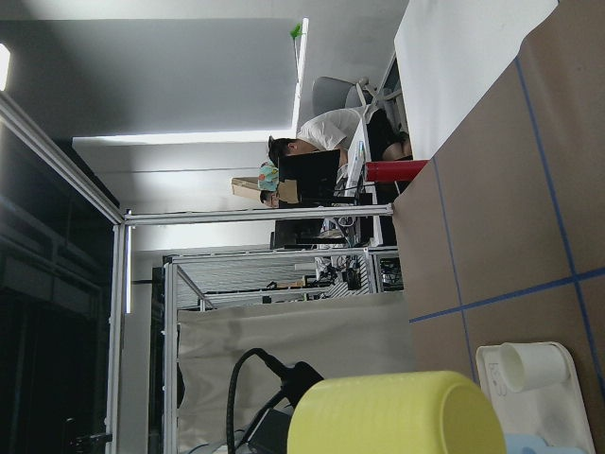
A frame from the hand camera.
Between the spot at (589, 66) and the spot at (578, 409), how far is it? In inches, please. 19.9 in.
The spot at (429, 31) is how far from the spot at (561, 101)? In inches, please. 32.6 in.
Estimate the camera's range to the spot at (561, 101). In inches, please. 26.4 in.
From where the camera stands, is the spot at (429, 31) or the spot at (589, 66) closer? The spot at (589, 66).
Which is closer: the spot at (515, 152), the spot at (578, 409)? The spot at (578, 409).
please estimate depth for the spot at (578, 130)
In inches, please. 25.1 in.
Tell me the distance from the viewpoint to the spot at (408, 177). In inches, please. 55.0 in.
